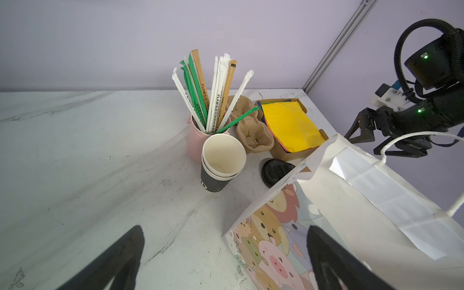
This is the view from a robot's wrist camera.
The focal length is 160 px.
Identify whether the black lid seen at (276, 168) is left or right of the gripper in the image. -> right
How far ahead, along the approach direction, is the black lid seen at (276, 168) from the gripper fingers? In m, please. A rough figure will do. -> ~0.32 m
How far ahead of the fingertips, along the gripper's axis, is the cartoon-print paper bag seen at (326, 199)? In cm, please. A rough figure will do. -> ~13 cm
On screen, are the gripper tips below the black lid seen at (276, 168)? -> yes
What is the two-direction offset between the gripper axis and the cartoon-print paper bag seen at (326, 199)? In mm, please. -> right 155 mm, then down 103 mm
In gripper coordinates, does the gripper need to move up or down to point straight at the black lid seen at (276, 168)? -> down
